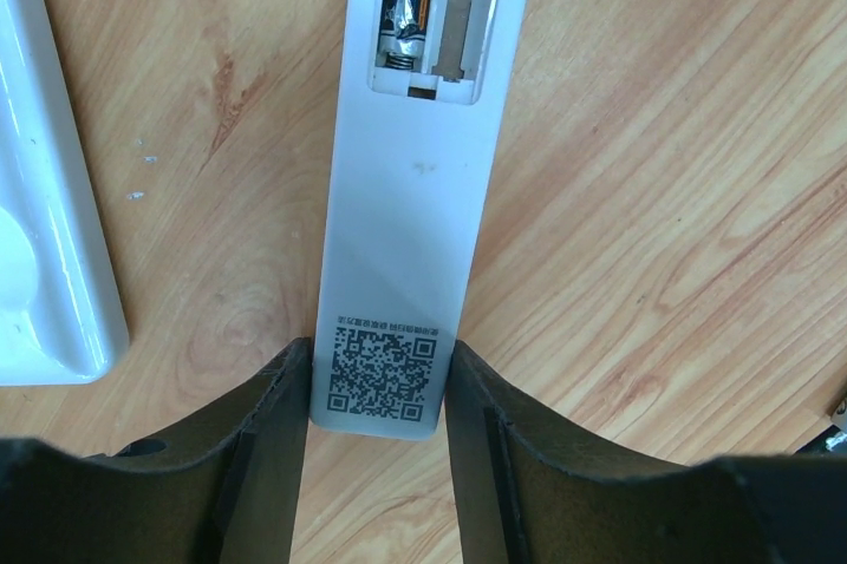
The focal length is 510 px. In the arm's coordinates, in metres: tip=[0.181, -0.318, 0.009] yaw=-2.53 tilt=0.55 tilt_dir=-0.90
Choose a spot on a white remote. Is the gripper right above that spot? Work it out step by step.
White remote: pixel (398, 225)
Spot straight below the gripper: (377, 347)
Error right in the image ≈ 0.005 m
Error up in the image ≈ 0.042 m
Image right, in the arm's axes = (cos(yaw), sin(yaw)) = (cos(-2.53), sin(-2.53)) = (-0.819, -0.574)
Image up, in the arm's axes = (-sin(yaw), cos(yaw)) = (0.574, -0.819)
Move = error right × image right + error up × image up = 0.005 × (-0.819, -0.574) + 0.042 × (0.574, -0.819) = (0.020, -0.037) m
Goal = tip + move = (0.181, -0.318) + (0.020, -0.037) = (0.201, -0.355) m
Length of the move = √(0.020² + (-0.037)²) = 0.042 m
Lined up (within 0.02 m)? 0.042 ≥ 0.02, so no
